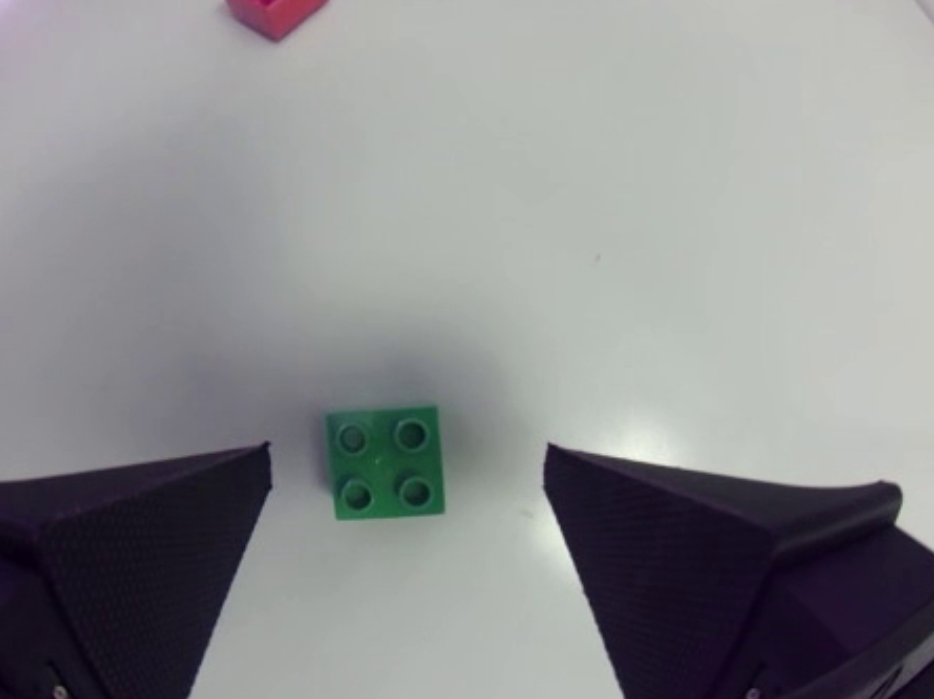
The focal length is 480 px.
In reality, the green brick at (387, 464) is 3cm wide.
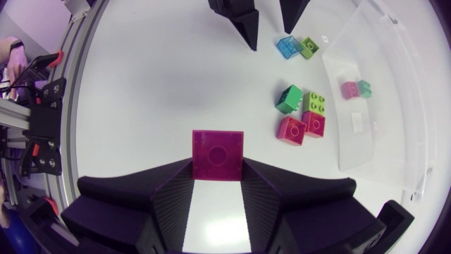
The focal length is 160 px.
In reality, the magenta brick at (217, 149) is 3cm wide.
